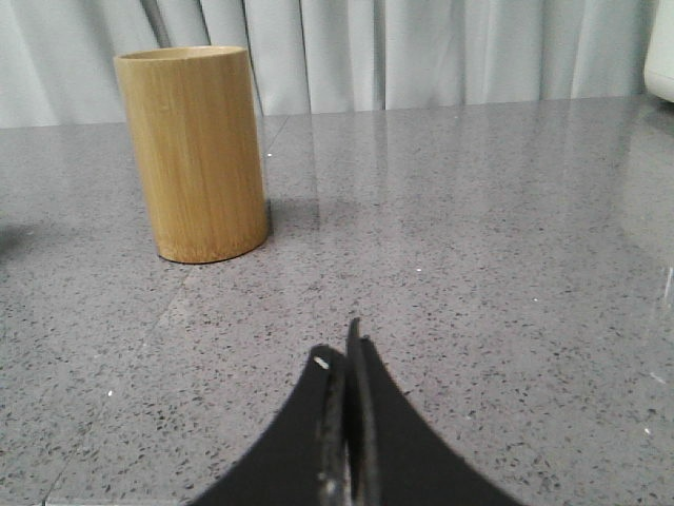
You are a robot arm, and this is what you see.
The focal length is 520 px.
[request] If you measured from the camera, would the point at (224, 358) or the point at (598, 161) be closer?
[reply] the point at (224, 358)
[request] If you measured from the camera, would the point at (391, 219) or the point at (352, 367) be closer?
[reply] the point at (352, 367)
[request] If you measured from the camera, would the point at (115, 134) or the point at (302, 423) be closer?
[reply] the point at (302, 423)
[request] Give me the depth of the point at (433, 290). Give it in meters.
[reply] 0.30 m
